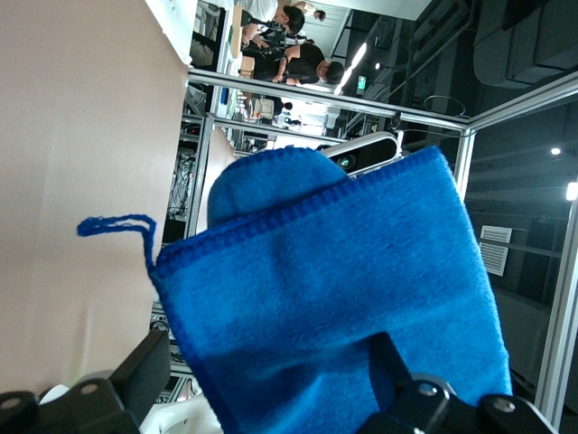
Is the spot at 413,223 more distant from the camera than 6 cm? yes
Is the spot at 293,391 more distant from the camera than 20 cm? no
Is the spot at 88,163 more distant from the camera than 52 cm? yes
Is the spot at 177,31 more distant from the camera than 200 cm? no
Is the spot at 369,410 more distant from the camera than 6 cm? yes
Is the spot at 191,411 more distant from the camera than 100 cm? no
